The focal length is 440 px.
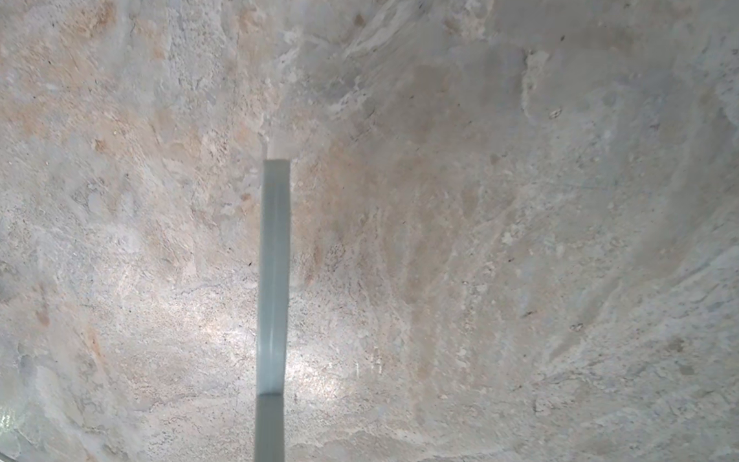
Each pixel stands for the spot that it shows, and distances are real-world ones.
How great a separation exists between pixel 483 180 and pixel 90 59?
0.218 m

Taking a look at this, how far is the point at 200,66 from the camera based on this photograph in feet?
0.764

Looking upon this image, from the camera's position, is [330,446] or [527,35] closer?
[527,35]

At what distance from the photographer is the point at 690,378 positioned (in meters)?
0.247

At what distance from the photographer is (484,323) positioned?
0.247 m

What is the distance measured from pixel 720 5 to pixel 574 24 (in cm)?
4.7

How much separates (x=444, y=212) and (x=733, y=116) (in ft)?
0.360

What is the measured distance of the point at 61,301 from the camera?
0.254m

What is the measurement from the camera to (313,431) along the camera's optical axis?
25.9cm

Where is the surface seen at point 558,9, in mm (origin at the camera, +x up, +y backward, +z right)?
(82, -228, 72)

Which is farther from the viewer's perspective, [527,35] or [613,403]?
[613,403]

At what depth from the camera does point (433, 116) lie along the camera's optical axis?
234mm

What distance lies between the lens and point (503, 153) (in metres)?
0.236

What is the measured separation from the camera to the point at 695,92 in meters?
0.231

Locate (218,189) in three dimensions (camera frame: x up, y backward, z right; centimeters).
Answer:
(2.2, -24.1, -8.5)

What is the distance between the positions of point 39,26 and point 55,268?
13.3cm

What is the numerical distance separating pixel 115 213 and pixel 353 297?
152 millimetres

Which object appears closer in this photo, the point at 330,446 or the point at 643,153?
the point at 643,153

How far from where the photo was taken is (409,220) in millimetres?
241

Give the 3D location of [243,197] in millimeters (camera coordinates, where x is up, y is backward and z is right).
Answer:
(18, -241, -71)

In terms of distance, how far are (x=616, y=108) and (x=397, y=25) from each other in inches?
3.90
